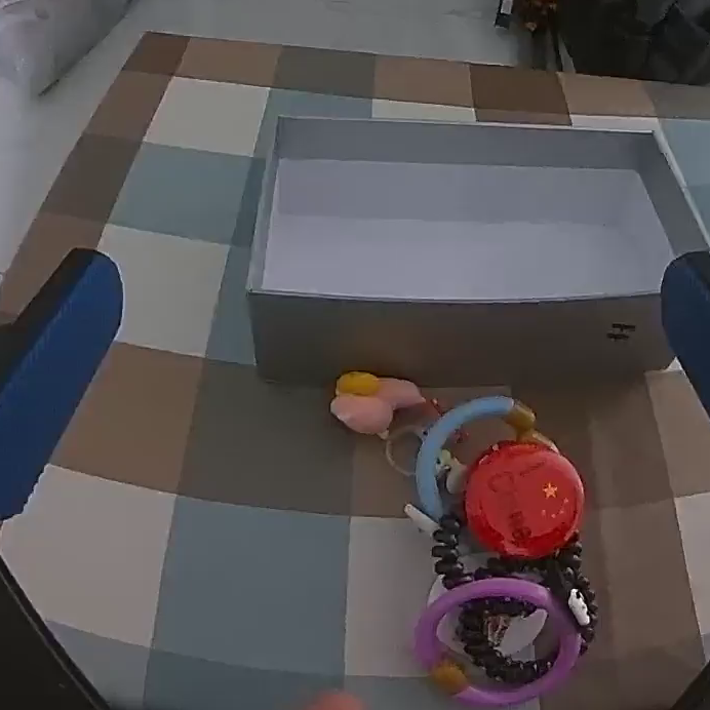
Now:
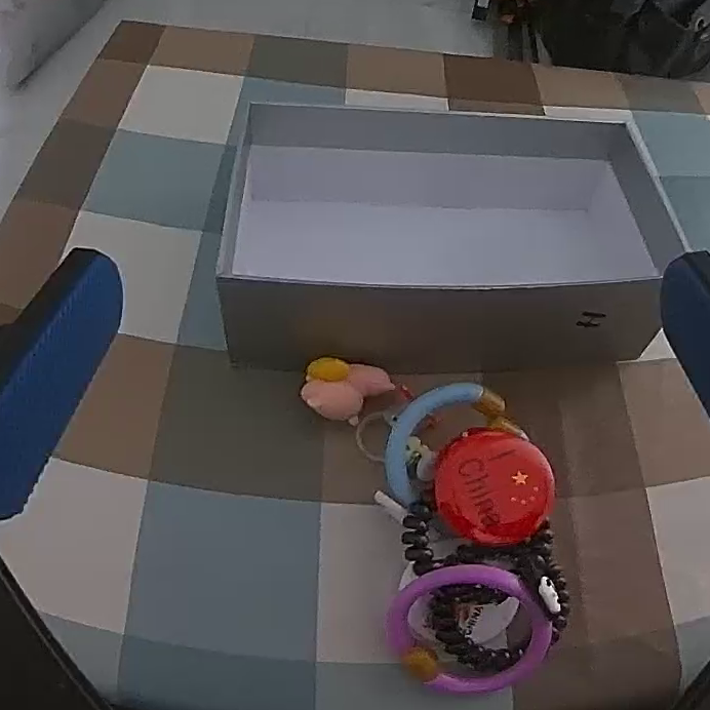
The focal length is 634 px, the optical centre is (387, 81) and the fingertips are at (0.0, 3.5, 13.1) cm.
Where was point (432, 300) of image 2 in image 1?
[463, 314]
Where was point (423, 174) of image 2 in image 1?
[452, 187]
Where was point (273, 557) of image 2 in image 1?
[301, 572]
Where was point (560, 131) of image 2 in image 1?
[588, 142]
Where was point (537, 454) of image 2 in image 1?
[567, 466]
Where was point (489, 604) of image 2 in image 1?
[518, 617]
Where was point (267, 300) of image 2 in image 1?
[297, 314]
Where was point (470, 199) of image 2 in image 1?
[499, 210]
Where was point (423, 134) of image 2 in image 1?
[450, 146]
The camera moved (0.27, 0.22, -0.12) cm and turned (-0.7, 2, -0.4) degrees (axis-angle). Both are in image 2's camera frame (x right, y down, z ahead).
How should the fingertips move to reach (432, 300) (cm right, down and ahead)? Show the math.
In image 1: (463, 314)
Lens distortion: small
Corrected for the turn = (463, 314) rotated by (0.7, -2, 0.4) degrees = (439, 305)
Disparity in x = 439 - 432 = 7 px, too small to triangulate
Depth ≈ 20.4 cm
Right of the camera ≈ 1.5 cm
Down from the camera ≈ 7.3 cm
From the fingertips = (right, down, depth) - fingertips = (1.5, 7.3, 20.4) - (0.0, 3.5, 13.1) = (1.5, 3.8, 7.3) cm
Is that point where the fingertips would close? no
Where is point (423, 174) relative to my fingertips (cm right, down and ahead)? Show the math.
In image 1: (452, 187)
Lens distortion: small
Corrected for the turn = (452, 187) rotated by (0.7, -2, 0.4) degrees = (429, 179)
Disparity in x = 429 - 423 = 6 px, too small to triangulate
Depth ≈ 29.6 cm
Right of the camera = (x - centre x) * depth / focal length = (423 - 387) * 29.6 / 634 = 1.7 cm
Down from the camera = (y - centre y) * depth / focal length = (174 - 81) * 29.6 / 634 = 4.3 cm
From the fingertips = (right, down, depth) - fingertips = (1.7, 4.3, 29.6) - (0.0, 3.5, 13.1) = (1.7, 0.8, 16.5) cm
Is that point where the fingertips would close? no
